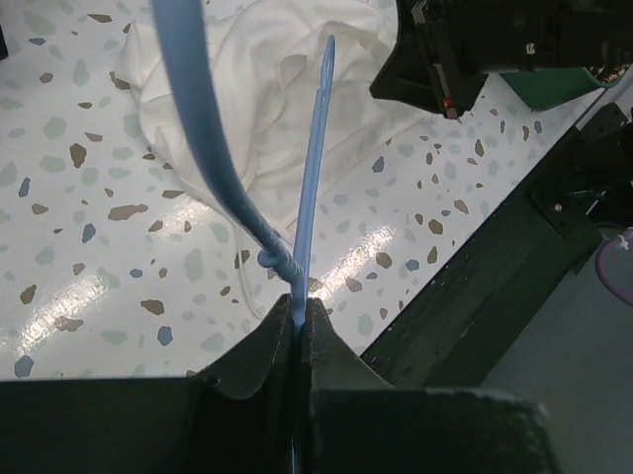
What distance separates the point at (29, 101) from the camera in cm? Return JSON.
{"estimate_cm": 30.9}
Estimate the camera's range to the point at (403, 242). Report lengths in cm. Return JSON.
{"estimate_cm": 39.3}
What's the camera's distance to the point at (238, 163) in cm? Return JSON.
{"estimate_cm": 32.5}
